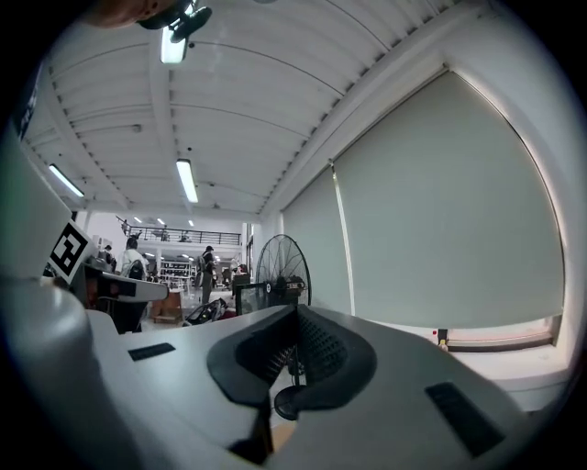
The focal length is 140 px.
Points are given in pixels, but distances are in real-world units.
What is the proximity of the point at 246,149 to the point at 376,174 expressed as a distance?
6.350 ft

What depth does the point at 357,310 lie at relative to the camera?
4.426 ft

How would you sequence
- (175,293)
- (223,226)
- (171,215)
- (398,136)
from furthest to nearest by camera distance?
1. (223,226)
2. (171,215)
3. (175,293)
4. (398,136)

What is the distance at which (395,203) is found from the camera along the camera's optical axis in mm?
1085

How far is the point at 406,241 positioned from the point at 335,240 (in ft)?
2.94

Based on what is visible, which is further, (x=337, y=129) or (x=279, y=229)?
(x=279, y=229)

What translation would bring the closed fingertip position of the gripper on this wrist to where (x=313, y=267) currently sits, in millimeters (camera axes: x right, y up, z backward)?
(300, -450, -2066)

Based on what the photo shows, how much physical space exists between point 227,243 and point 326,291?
434.1 cm

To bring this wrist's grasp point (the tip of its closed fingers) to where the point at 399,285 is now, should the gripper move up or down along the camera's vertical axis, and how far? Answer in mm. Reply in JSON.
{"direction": "down", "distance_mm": 371}

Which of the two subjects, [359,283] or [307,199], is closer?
[359,283]

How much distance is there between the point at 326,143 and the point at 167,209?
4304 mm

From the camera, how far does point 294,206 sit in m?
2.88

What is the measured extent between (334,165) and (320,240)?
111.3 centimetres

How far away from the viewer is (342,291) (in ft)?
5.19

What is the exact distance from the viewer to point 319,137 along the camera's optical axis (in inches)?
65.48

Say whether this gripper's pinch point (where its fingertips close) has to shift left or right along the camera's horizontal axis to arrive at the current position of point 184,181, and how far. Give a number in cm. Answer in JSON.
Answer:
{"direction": "left", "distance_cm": 187.5}

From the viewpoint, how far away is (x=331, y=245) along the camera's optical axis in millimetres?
1829

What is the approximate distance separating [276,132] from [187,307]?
5.00 metres

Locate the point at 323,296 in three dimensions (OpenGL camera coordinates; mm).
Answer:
(410, -877, -1884)

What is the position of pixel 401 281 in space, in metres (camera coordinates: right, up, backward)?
(0.912, -0.388, -0.989)

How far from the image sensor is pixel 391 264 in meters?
1.09

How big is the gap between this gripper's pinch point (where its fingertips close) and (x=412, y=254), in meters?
1.28

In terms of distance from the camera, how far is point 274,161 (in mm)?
2296

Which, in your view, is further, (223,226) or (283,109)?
(223,226)

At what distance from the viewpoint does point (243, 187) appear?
116.69 inches

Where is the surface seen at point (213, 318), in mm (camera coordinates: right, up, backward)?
(-1010, -1014, -1426)

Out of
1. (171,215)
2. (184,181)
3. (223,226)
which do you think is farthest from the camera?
(223,226)
